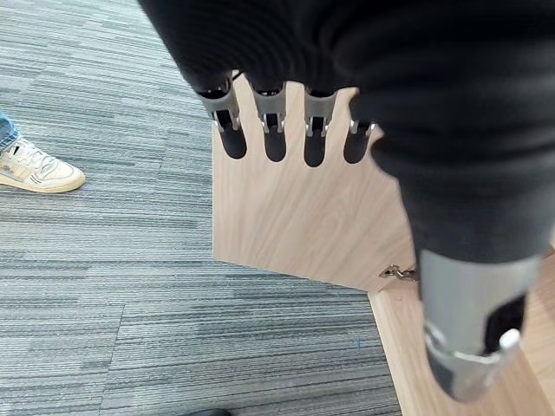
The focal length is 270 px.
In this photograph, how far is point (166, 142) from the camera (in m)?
0.837

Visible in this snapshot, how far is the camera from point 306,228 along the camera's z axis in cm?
43.7

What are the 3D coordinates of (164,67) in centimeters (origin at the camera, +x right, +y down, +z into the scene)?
(-46.1, -62.0, 107.4)

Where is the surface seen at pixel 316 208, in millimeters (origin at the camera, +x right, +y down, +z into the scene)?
(50, -23, 395)

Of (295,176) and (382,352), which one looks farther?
(382,352)

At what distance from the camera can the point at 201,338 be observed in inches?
20.77

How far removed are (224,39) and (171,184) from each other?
740 mm

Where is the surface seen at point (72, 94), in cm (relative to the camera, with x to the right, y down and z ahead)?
(-66.3, -41.2, 86.6)

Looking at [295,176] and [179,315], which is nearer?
[295,176]

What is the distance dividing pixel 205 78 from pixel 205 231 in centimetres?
60.8

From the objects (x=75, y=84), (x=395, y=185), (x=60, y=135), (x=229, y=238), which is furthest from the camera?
(x=75, y=84)

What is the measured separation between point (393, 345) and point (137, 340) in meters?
0.498

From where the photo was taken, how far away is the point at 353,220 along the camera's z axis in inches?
16.12

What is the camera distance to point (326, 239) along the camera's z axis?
0.457m

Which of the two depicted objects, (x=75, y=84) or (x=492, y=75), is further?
(x=75, y=84)

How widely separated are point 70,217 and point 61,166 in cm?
14.0

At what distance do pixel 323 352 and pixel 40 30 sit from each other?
59.38 inches

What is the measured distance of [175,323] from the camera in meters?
0.535

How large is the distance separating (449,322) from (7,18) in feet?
5.578

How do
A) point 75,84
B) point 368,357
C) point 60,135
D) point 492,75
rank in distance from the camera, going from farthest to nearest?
1. point 75,84
2. point 60,135
3. point 368,357
4. point 492,75

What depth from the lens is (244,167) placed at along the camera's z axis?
34.5 cm

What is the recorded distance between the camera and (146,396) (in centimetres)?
46.2

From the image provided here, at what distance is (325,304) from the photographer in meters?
0.621
